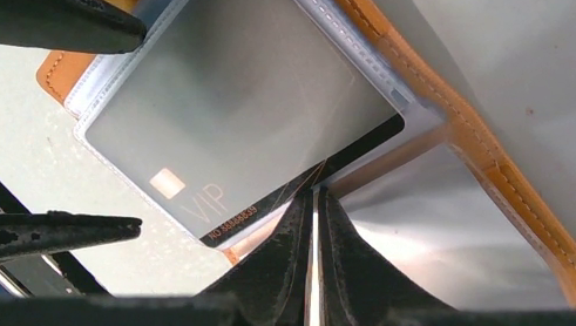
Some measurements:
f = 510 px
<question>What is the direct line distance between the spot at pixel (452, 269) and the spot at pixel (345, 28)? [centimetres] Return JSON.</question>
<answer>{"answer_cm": 7.6}</answer>
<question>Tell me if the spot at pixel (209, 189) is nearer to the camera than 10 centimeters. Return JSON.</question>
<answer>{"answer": false}</answer>
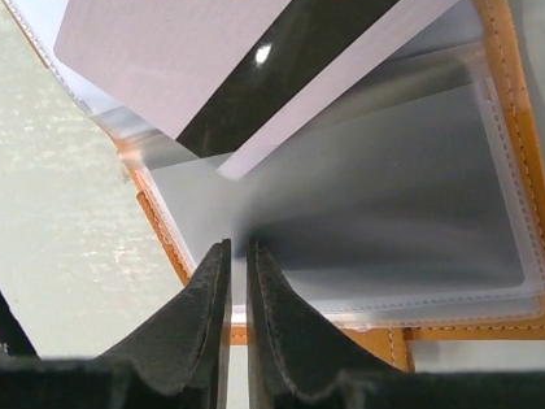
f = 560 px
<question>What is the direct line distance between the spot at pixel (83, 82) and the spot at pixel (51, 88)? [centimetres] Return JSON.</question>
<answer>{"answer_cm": 3.3}</answer>
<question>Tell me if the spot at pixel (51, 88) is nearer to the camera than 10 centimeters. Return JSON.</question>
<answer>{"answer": false}</answer>
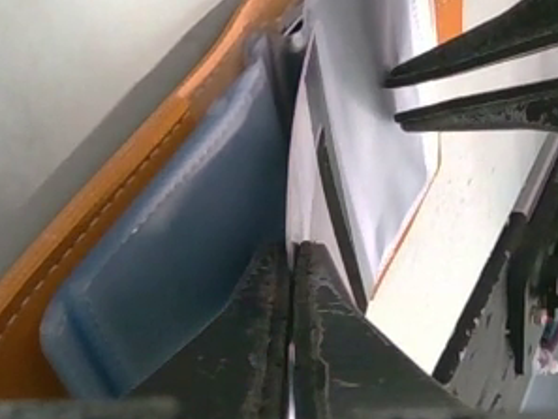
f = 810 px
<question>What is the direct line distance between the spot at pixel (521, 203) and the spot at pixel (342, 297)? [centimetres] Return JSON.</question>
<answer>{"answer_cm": 29.9}</answer>
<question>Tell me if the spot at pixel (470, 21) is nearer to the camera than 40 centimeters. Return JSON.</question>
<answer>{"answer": true}</answer>
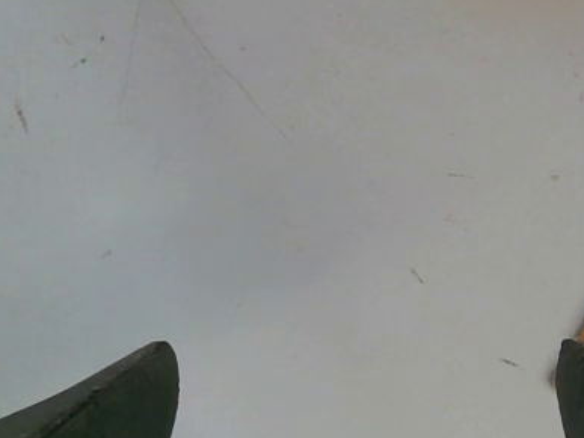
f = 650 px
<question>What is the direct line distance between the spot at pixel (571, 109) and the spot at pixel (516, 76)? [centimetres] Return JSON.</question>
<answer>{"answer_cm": 3.9}</answer>
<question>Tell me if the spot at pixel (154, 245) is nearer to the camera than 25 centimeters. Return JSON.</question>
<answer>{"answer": false}</answer>
